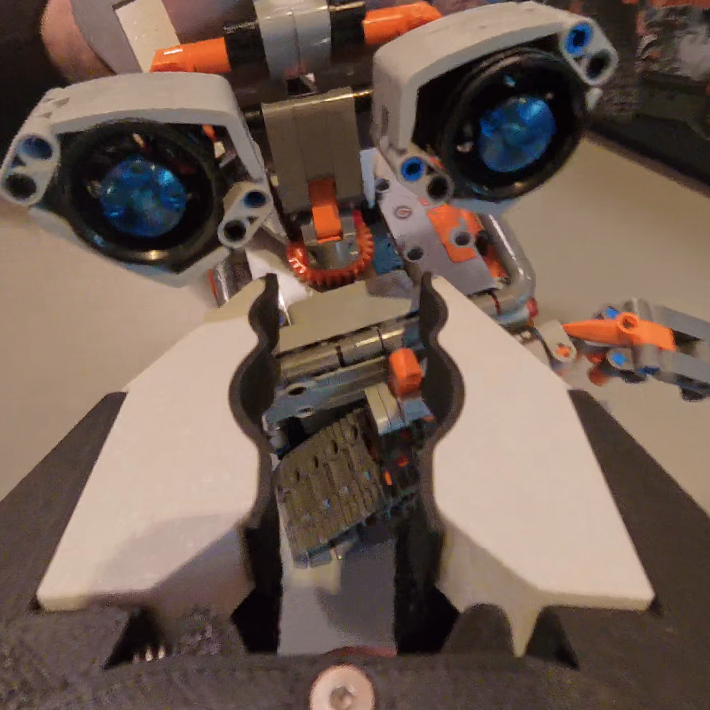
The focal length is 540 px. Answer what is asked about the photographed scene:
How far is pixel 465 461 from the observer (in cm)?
8.0

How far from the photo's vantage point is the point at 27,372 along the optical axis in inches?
11.66

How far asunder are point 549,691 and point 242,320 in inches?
3.19

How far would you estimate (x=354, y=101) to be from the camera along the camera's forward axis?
136 mm

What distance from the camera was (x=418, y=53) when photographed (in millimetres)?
105

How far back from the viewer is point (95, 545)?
2.66 inches

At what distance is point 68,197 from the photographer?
101 mm

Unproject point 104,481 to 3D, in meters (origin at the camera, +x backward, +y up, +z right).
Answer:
(-0.076, -0.017, -0.035)

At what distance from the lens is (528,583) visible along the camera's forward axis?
2.56 inches

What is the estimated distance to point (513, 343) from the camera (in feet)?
0.35

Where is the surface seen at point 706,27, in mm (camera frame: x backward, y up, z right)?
(-250, 156, 167)

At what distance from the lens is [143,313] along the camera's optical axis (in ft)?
1.01

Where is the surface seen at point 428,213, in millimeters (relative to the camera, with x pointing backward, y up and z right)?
(-172, 46, 23)
